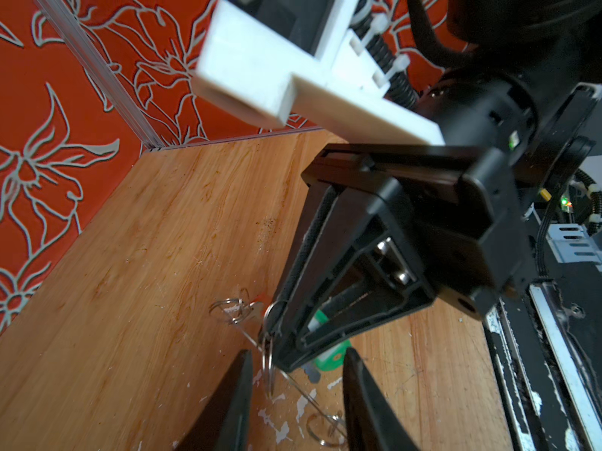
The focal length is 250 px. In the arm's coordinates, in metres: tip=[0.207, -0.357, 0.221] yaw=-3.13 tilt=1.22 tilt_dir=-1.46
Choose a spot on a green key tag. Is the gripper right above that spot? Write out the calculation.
Green key tag: at (330, 359)
Spot straight below the gripper: (352, 423)
Gap right in the picture ≈ 0.007 m, after correcting for the viewing angle (in raw pixels, the point is left of the landing spot)
Gap up in the picture ≈ 0.013 m
Picture right, in the arm's axes = (cos(yaw), sin(yaw)) = (cos(-3.13), sin(-3.13)) = (-1.000, -0.012)
Picture up, in the arm's axes = (-sin(yaw), cos(yaw)) = (0.012, -1.000)
Move = gap right · picture right + gap up · picture up = 0.007 · (-1.000, -0.012) + 0.013 · (0.012, -1.000) = (-0.007, -0.013) m
New position = tip + move = (0.207, -0.357) + (-0.007, -0.013) = (0.200, -0.370) m
Length of the move = √((-0.007)² + (-0.013)²) = 0.015 m
Lined up (within 0.02 m)? 0.015 < 0.02, so yes
